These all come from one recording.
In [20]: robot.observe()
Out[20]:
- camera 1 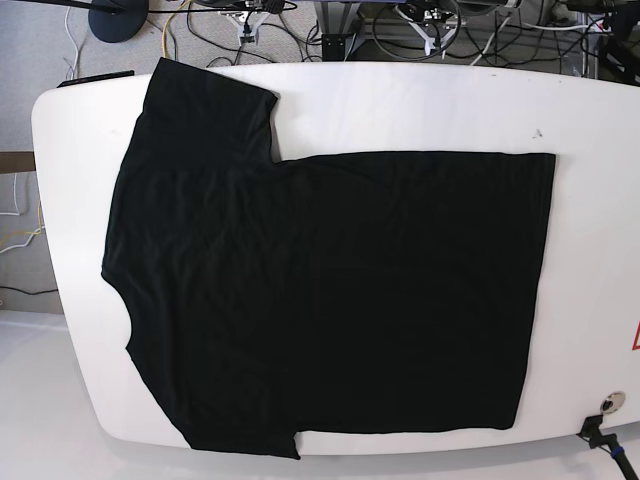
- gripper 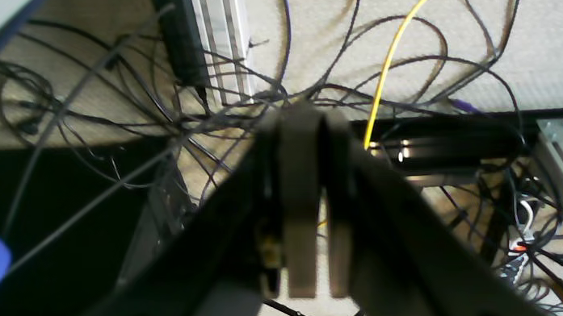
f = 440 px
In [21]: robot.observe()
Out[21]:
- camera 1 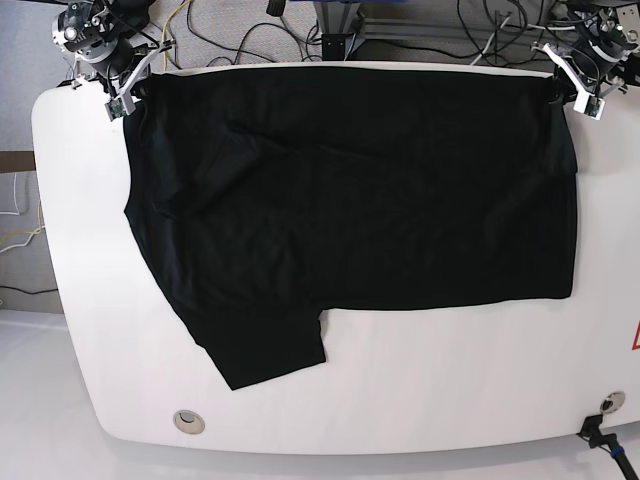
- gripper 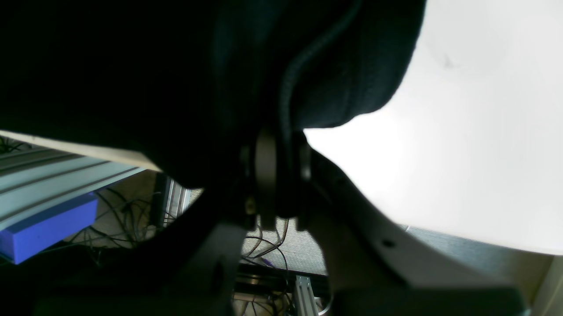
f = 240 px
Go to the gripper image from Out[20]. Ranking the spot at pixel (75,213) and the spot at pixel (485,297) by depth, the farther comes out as the spot at pixel (75,213).
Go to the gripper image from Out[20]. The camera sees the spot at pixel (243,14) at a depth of twenty-three inches.
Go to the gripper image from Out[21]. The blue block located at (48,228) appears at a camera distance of eleven inches.
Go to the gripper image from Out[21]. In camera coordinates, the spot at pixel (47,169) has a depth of eleven inches.
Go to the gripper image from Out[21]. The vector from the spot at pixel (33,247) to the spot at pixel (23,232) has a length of one inch.
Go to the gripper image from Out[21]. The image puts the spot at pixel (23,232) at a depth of ten inches.
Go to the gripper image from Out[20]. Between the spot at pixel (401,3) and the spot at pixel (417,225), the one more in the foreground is the spot at pixel (417,225).
